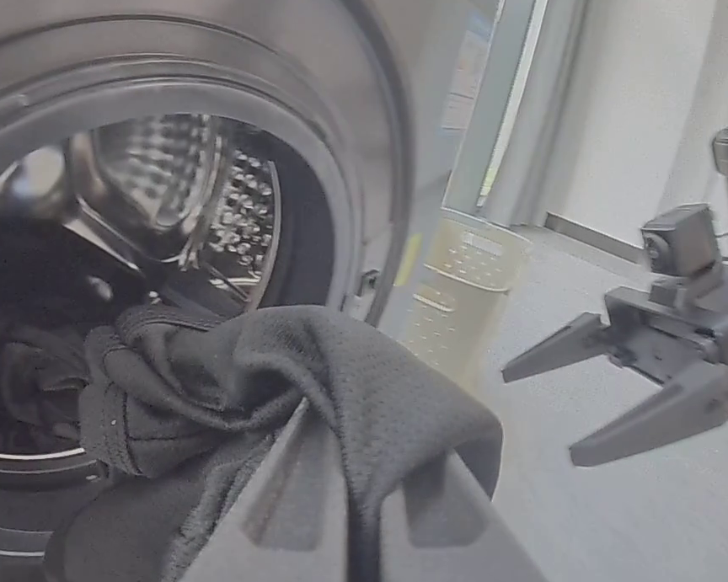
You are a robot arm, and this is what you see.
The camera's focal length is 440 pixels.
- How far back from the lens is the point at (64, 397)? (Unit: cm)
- Looks like 32.2 cm.
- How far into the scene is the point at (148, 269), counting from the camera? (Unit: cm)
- About 54.2 cm from the camera.
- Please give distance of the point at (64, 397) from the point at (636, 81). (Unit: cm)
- Looks like 243.9 cm.
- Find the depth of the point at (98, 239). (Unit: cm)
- That's 46.3 cm.
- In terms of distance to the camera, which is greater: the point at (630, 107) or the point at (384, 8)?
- It would be the point at (630, 107).
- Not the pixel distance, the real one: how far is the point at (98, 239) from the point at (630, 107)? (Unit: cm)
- Approximately 231.8 cm.
